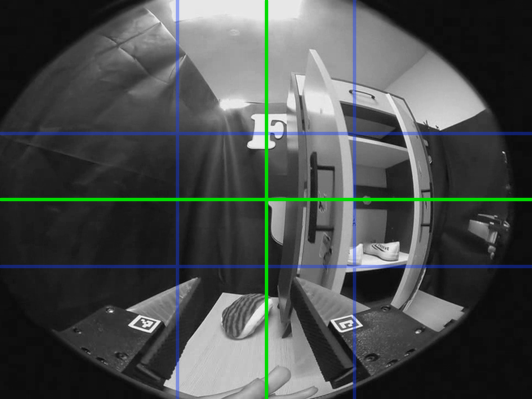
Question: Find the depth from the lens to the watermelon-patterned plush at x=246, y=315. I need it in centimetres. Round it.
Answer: 48 cm from the camera.

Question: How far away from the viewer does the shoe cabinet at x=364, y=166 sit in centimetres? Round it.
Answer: The depth is 73 cm.

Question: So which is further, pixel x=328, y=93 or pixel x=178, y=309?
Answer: Pixel x=328, y=93 is the more distant one.

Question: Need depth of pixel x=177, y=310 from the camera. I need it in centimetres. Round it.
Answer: About 8 cm.

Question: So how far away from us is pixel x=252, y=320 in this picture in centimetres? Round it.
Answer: Pixel x=252, y=320 sits about 47 cm away.

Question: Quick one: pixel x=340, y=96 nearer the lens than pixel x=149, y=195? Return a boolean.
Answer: False

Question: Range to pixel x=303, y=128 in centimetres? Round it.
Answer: Close to 46 cm.

